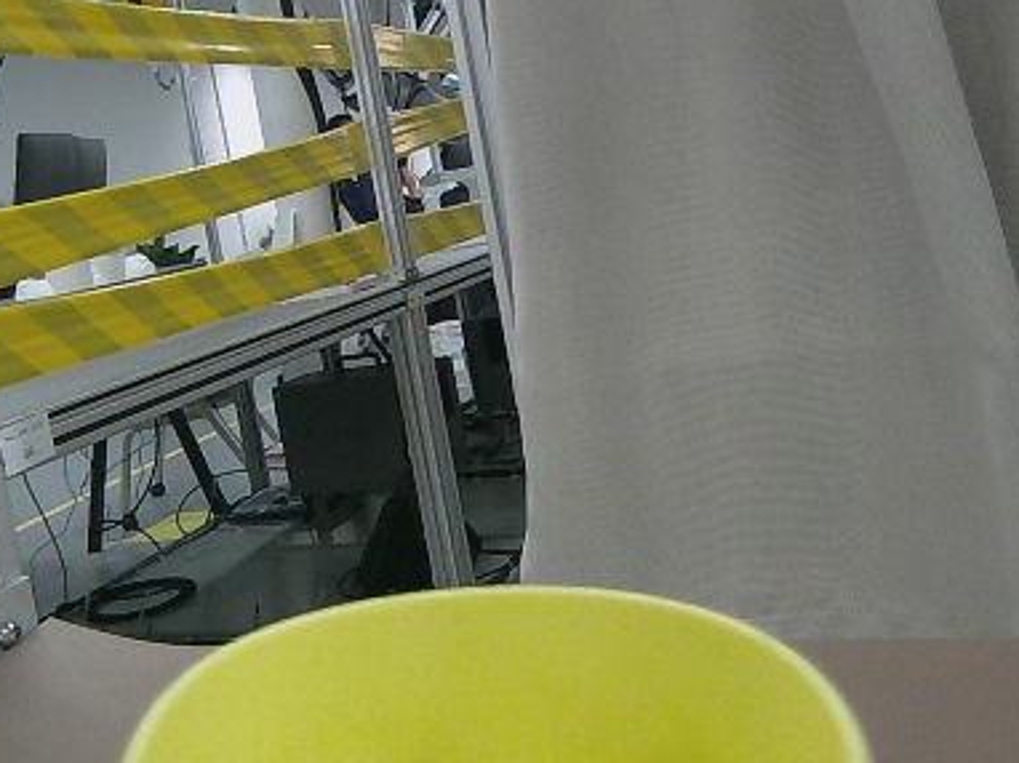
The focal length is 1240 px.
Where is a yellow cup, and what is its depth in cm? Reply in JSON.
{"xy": [502, 716], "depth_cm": 16.9}
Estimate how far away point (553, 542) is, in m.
0.926
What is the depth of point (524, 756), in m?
0.169
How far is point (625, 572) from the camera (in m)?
0.923
